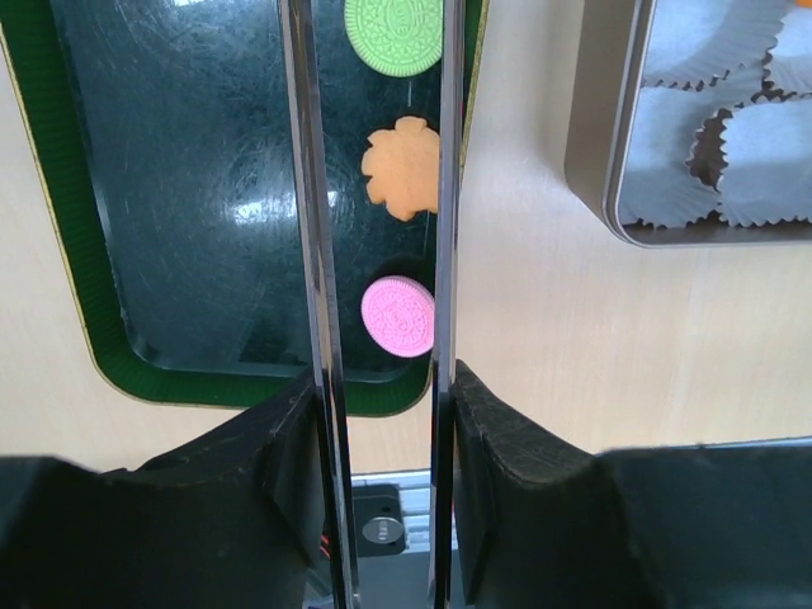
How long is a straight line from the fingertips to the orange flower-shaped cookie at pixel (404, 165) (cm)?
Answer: Distance is 10.2 centimetres.
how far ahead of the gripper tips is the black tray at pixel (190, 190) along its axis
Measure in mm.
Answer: Roughly 112 millimetres ahead of the tips.
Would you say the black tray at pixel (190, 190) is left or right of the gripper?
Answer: Confirmed: left.
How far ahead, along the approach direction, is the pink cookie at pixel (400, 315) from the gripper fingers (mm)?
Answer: I'd say 76 millimetres.
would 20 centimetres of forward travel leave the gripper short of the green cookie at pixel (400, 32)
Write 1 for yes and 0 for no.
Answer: 0
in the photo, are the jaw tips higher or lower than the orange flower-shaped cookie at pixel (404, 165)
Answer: The jaw tips are lower in the photo.
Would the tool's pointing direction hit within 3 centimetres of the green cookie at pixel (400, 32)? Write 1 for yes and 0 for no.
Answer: 0
